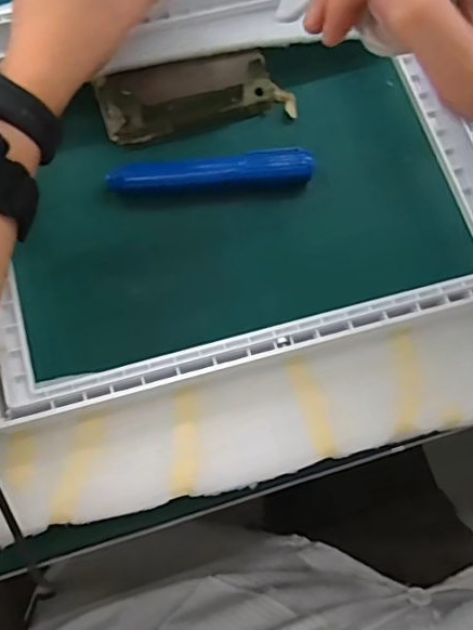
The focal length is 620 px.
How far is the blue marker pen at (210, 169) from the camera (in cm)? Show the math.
Edge pixels: (105, 184), (314, 165)
Physical size across the view ~ 15.0 cm
Apparent size = sqrt((314 - 105)**2 + (184 - 165)**2) = 210 px
Distance from the camera = focal length * physical size / apparent size = 620 * 15.0 / 210 = 44.3 cm
